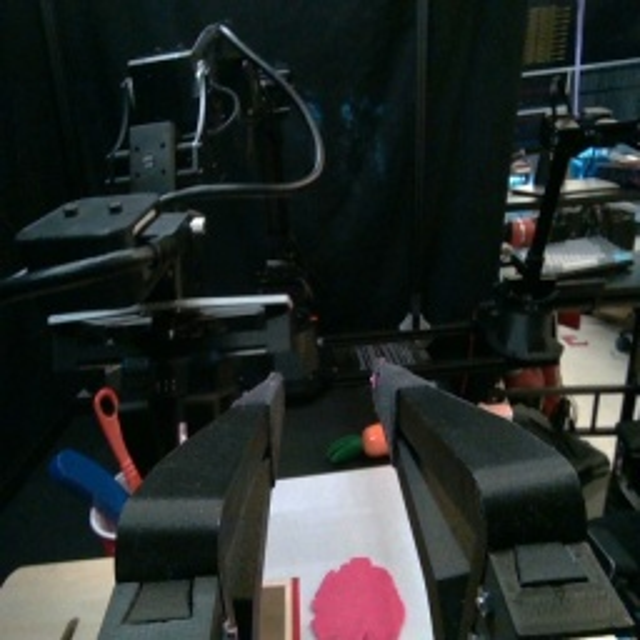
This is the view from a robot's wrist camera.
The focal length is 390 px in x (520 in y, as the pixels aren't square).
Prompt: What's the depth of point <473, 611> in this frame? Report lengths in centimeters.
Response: 7.9 cm or so.

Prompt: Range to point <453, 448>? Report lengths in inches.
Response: Close to 3.3 in.

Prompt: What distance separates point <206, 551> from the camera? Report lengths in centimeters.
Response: 6.9 cm, roughly.

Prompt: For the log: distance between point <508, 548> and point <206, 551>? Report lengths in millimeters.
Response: Looks like 55 mm.

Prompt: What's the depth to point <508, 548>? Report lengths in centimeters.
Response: The camera is 7.1 cm from point <508, 548>.

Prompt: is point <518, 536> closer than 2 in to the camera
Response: no

